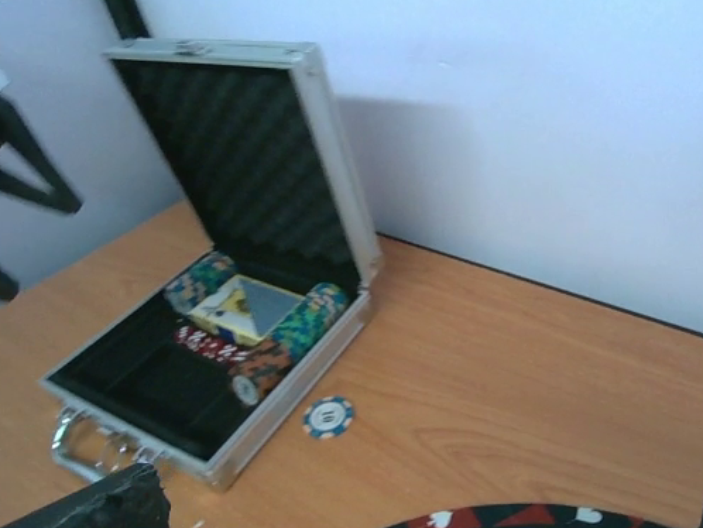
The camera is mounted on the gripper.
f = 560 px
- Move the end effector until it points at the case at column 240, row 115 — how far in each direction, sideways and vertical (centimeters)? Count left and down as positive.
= [15.7, -0.7]
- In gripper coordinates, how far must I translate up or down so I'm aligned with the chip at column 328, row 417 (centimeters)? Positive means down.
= 20.6
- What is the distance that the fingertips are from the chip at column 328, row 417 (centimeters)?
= 35.6
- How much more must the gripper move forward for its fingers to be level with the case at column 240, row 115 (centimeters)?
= 38.5
